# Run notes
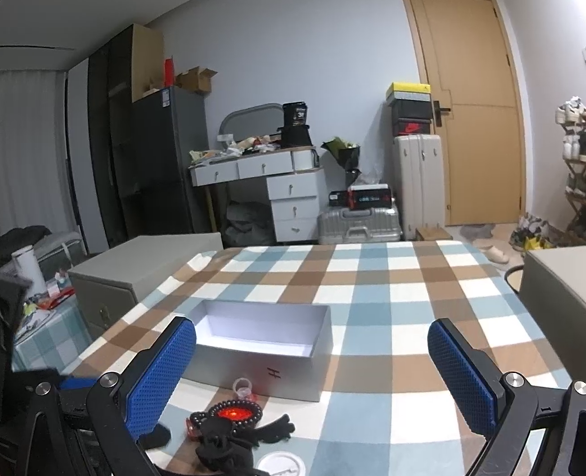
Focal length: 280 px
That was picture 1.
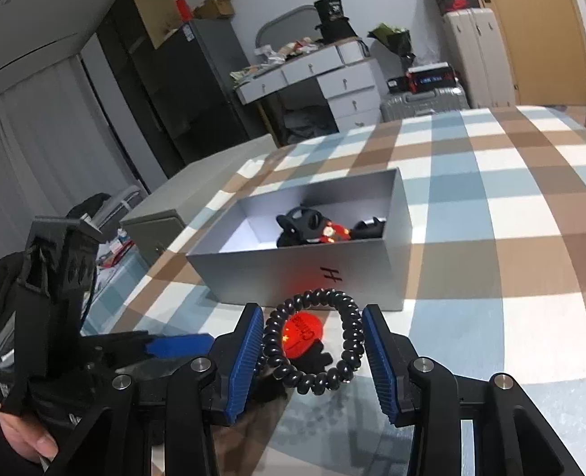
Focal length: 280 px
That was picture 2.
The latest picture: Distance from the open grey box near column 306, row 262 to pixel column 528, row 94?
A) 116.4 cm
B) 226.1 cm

B

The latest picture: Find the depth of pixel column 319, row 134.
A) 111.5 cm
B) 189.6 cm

B

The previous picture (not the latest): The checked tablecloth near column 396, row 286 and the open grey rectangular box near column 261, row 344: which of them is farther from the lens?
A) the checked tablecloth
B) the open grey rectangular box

A

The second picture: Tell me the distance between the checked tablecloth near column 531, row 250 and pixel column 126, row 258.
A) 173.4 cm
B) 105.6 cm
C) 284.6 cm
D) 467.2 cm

B

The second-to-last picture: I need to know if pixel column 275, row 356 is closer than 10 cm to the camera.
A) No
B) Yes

A

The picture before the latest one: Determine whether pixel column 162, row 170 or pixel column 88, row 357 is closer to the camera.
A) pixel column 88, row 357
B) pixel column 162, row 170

A

